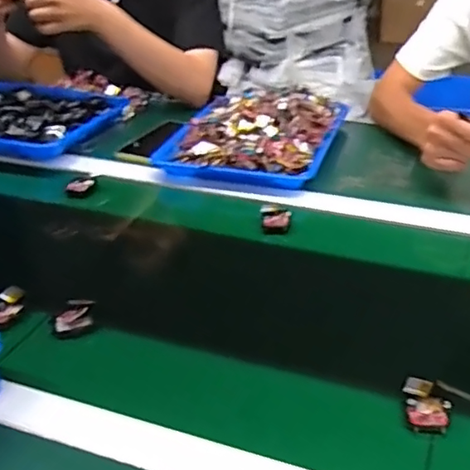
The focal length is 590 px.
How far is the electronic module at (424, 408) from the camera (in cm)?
51.2
